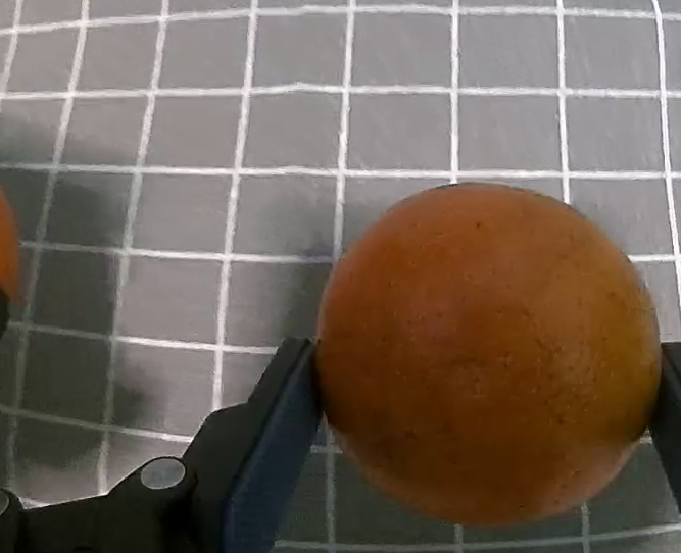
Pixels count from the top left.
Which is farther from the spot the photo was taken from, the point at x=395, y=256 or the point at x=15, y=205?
point at x=15, y=205
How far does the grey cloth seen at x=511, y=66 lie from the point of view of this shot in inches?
8.6
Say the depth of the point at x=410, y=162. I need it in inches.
8.8
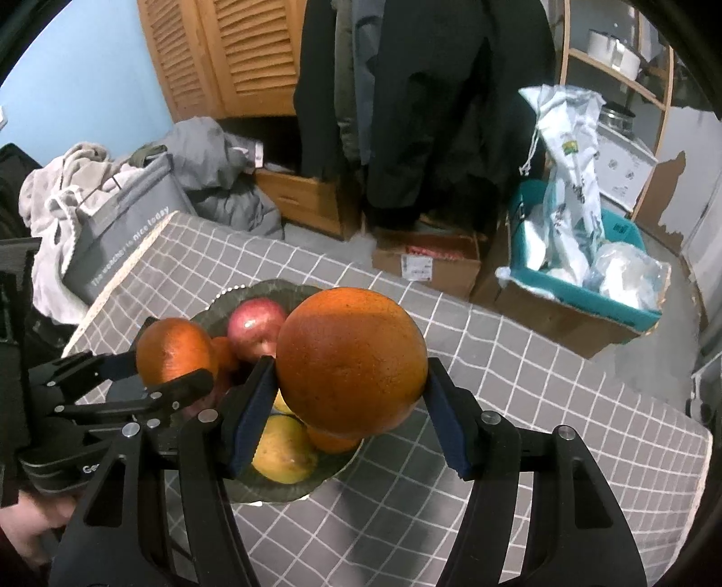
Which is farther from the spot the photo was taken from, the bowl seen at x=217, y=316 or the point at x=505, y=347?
bowl seen at x=217, y=316
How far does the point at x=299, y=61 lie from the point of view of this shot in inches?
16.2
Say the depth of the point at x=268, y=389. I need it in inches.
3.8
